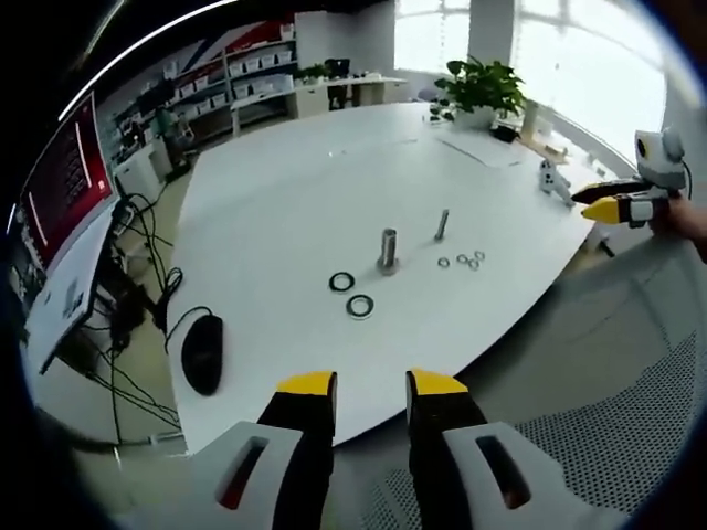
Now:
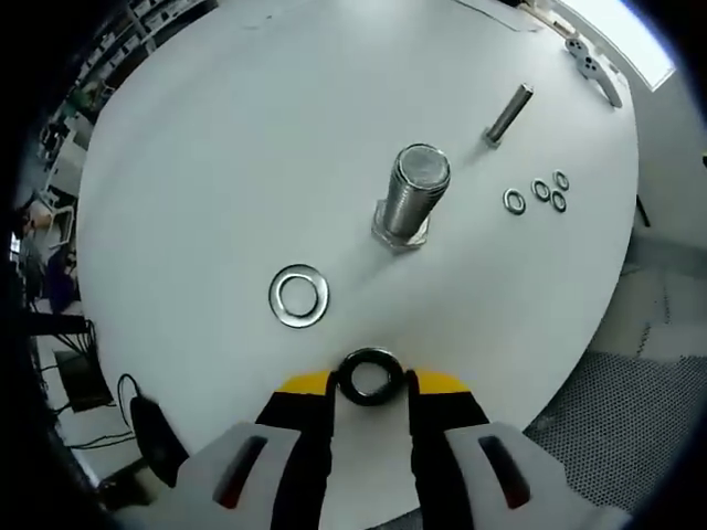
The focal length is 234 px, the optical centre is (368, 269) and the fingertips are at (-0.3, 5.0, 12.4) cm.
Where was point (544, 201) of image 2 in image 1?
[463, 263]
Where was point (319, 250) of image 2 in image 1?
[350, 267]
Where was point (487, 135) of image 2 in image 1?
[435, 236]
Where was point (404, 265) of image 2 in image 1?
[386, 280]
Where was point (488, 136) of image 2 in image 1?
[435, 237]
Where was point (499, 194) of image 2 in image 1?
[436, 259]
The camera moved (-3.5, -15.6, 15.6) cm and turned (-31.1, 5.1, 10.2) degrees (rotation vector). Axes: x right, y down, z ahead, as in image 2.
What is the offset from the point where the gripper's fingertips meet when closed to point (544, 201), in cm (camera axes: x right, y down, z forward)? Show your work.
In image 1: (463, 263)
Lens distortion: too large to triangulate
Estimated depth ≈ 13.6 cm
Right of the camera ≈ 13.4 cm
Down from the camera ≈ -5.2 cm
Offset = (right, down, depth) - fingertips = (13.4, -5.2, 13.6) - (-0.3, 5.0, 12.4) = (13.7, -10.2, 1.2) cm
Between the fingers? no
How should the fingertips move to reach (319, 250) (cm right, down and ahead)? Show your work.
In image 1: (350, 267)
Lens distortion: small
With the camera's turn undone = (350, 267) rotated by (31.1, -5.1, -10.2) degrees = (310, 131)
Disparity in y = 131 - 250 = -119 px
Pixels from centre = 131 - 269 = -138 px
Depth = (focal length * move down - pixels from centre * move ahead) / disparity = (234 * (-15.6) - (-138) * 15.6) / (-119) = (-3650.4 - (-2152.8)) / (-119) = -1497.6 / (-119) = 12.6 cm
Right of the camera = (x - centre x) * depth / focal length = (319 - 368) * 12.6 / 234 = -2.6 cm
Down from the camera = (y - centre y) * depth / focal length = (250 - 269) * 12.6 / 234 = -1.0 cm
Offset = (right, down, depth) - fingertips = (-2.6, -1.0, 12.6) - (-0.3, 5.0, 12.4) = (-2.3, -6.0, 0.2) cm
Between the fingers? no
